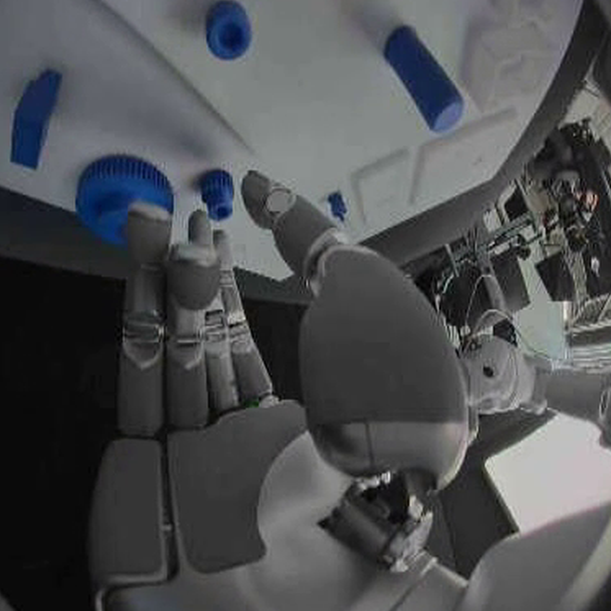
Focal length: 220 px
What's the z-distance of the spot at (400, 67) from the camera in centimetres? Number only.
6.3
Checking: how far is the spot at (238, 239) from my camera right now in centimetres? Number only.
20.3
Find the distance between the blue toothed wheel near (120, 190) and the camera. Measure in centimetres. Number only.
8.2
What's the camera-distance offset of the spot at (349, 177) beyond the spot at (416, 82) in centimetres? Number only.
11.2
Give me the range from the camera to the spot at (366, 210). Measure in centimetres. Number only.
22.1
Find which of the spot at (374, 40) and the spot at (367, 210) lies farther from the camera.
spot at (367, 210)
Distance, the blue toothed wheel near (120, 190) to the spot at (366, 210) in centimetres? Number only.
21.6
